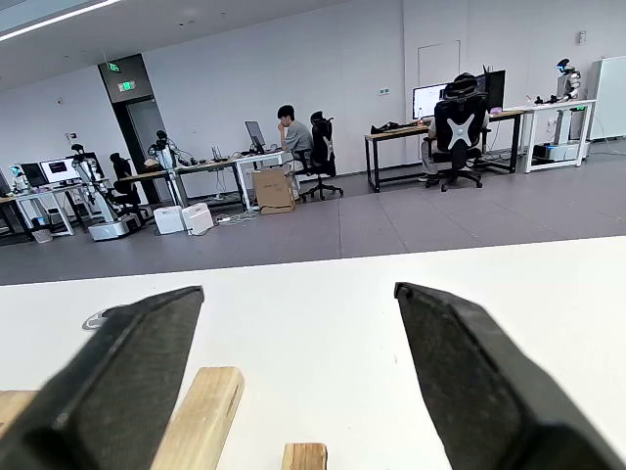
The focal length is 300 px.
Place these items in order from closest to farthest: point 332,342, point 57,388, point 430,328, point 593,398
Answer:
point 57,388
point 430,328
point 593,398
point 332,342

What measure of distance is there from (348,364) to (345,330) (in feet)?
0.149

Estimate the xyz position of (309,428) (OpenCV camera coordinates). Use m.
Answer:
(0.000, 0.117, 0.204)

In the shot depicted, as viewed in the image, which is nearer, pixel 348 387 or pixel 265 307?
pixel 348 387

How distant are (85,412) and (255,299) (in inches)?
12.91

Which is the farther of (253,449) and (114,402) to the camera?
(253,449)

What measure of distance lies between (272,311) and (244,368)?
0.285ft

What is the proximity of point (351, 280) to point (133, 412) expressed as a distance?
32.9 cm

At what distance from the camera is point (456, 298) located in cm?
7.5

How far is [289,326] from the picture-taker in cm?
31.2

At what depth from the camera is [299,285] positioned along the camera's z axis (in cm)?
38.8

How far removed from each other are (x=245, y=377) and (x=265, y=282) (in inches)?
6.76

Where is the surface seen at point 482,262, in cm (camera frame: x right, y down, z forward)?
(21.0, 0.7, 36.2)

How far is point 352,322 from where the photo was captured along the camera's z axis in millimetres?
301

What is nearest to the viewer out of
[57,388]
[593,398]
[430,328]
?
[57,388]

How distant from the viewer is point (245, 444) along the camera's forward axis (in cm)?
20.2

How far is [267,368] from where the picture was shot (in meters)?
0.261

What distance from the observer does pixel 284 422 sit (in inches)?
8.32

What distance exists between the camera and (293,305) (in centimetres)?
34.6

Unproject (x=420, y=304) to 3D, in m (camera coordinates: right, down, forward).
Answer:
(0.031, 0.013, 0.084)

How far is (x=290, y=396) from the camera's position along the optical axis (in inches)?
9.08

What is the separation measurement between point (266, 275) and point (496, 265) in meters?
0.296

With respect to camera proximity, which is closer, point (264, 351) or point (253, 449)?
point (253, 449)
